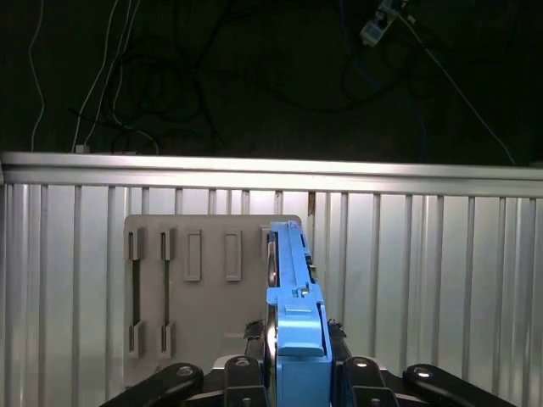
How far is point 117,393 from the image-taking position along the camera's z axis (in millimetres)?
398

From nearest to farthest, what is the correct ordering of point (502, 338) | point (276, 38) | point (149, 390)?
point (149, 390) → point (502, 338) → point (276, 38)

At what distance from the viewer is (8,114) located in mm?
1226

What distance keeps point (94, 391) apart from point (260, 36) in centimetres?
117.7

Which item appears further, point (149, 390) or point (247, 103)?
point (247, 103)

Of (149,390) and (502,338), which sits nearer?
(149,390)

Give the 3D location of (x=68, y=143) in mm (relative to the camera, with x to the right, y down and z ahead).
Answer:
(-749, -235, 1225)

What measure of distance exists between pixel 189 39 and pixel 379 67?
70.2 cm

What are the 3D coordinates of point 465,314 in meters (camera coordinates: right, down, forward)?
(0.241, 0.132, 0.412)

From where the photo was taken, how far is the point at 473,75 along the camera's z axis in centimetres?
124.1

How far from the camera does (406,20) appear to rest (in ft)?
4.001

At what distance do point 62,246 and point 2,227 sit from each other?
7.3 cm

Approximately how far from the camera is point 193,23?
3.960ft

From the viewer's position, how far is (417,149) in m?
1.244

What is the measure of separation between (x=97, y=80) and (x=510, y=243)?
133.8 cm

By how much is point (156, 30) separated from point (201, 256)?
1134 mm

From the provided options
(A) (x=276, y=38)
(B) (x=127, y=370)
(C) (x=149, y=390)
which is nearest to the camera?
(C) (x=149, y=390)

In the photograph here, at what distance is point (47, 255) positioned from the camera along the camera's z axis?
394mm

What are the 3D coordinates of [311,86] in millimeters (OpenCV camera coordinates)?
(147, -443, 1220)

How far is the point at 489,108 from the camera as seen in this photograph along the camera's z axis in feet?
4.094

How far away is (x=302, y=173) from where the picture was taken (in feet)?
1.328

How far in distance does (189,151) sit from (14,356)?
912 mm

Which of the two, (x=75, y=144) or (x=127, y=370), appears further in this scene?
(x=75, y=144)
